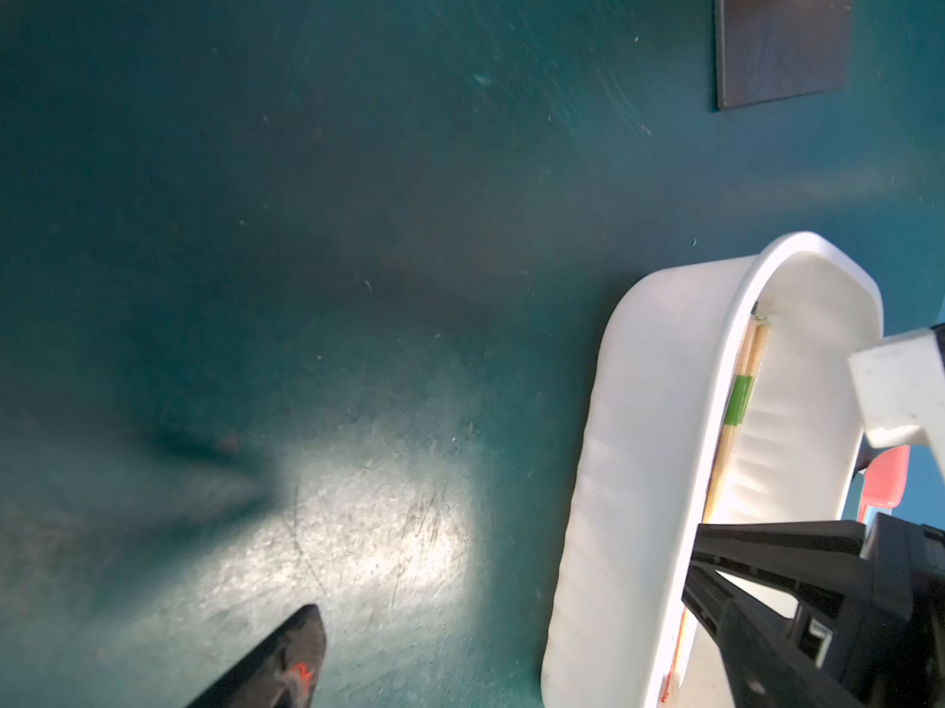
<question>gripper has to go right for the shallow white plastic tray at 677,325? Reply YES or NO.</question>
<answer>YES.</answer>
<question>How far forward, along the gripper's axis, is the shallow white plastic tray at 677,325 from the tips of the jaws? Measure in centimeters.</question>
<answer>Roughly 6.3 cm.</answer>
